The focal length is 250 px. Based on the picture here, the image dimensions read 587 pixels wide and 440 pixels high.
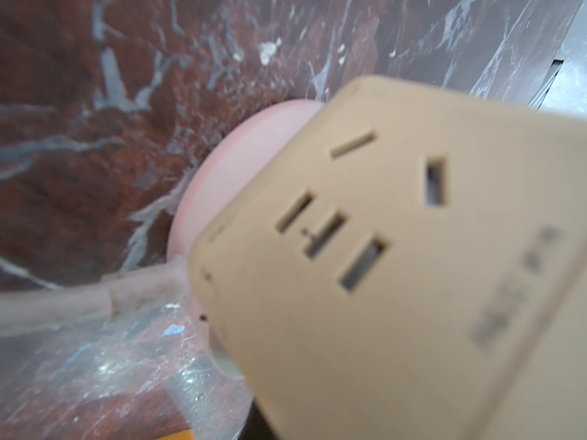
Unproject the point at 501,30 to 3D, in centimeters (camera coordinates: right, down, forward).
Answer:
(14.9, -12.8, 18.1)

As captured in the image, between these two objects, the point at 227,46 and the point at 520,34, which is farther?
the point at 520,34

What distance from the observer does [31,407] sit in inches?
2.77

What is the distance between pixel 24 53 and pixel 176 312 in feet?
0.259

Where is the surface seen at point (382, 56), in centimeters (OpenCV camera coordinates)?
(3.7, -6.5, 10.5)

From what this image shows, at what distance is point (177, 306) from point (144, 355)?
0.071ft

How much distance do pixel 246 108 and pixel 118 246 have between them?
52 mm

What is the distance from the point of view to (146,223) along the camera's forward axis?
0.226 feet

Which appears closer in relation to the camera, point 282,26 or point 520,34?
point 282,26

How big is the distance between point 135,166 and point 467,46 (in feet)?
0.647

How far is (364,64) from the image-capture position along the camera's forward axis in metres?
0.100

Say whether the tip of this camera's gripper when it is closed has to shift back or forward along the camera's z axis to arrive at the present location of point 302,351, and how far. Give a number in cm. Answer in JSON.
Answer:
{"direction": "back", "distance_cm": 5.2}

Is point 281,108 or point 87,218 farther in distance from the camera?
point 281,108

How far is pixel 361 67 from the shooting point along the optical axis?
100mm

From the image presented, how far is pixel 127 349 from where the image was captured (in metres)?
0.085

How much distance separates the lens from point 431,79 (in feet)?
0.474

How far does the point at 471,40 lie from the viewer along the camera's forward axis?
0.156m

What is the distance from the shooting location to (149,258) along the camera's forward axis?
0.244 ft

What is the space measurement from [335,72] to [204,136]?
0.179 feet

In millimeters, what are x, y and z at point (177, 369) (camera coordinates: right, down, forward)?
(-52, 63, 109)

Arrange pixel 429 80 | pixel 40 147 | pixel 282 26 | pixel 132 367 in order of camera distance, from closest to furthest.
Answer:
pixel 40 147 < pixel 282 26 < pixel 132 367 < pixel 429 80

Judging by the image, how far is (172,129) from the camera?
0.062 metres

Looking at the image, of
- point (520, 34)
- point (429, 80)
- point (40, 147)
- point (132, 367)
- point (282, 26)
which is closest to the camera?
point (40, 147)

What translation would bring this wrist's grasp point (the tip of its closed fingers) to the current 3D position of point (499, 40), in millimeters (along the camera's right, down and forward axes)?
(156, -176, 92)

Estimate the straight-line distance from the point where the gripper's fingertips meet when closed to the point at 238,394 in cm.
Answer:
9.9

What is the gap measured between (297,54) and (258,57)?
1.5cm

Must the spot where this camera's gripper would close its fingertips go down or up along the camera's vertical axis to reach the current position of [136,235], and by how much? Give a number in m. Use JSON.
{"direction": "up", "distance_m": 0.046}
